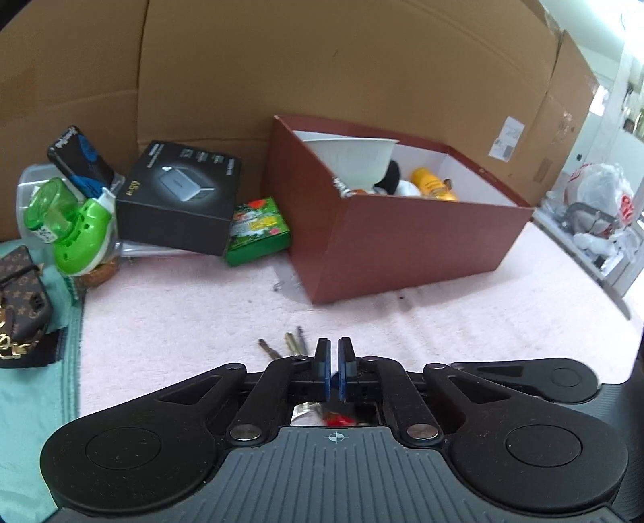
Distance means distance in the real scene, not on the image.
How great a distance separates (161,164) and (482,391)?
0.918ft

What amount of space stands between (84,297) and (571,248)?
93.5cm

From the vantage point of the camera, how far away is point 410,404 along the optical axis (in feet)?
0.238

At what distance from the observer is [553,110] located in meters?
0.470

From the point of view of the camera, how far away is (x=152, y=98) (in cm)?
22.9

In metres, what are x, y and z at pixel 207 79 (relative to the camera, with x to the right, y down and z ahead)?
(-0.129, -0.200, 0.243)

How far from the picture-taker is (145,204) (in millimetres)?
192

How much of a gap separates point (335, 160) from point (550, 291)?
383 millimetres

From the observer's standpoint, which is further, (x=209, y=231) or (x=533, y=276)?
(x=533, y=276)

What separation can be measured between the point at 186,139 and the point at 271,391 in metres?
0.304

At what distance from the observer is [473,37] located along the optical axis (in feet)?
0.991

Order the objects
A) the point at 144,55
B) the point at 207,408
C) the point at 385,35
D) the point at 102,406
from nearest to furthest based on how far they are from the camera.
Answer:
1. the point at 207,408
2. the point at 102,406
3. the point at 144,55
4. the point at 385,35

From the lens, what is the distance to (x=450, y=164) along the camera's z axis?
1.419ft

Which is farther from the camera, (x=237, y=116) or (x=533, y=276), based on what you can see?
(x=533, y=276)

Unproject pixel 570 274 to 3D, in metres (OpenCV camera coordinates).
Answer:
(0.468, 0.004, 0.457)

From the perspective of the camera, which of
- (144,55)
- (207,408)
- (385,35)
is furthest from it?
(385,35)

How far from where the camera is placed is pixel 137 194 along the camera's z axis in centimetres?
19.3

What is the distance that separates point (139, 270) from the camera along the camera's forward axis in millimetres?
236

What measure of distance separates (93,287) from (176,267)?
87 mm

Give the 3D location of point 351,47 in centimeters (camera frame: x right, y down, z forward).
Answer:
(2.1, -25.9, 27.4)

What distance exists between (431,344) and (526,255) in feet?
1.115

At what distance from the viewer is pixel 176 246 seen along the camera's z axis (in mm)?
231

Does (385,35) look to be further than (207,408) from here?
Yes
